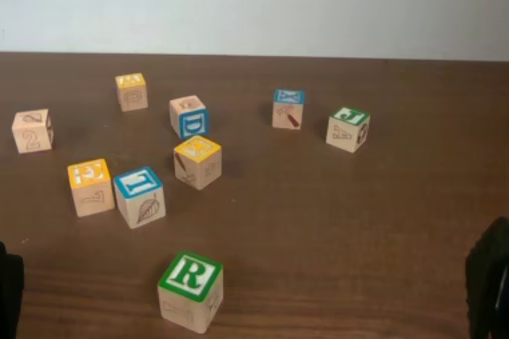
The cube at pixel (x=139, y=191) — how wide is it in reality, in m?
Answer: 0.034 meters wide.
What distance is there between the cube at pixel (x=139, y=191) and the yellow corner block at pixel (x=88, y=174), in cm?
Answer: Straight line: 4.8 centimeters.
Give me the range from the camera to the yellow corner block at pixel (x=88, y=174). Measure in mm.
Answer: Depth: 344 millimeters.
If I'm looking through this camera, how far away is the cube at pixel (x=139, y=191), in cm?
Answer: Roughly 32.7 centimeters.
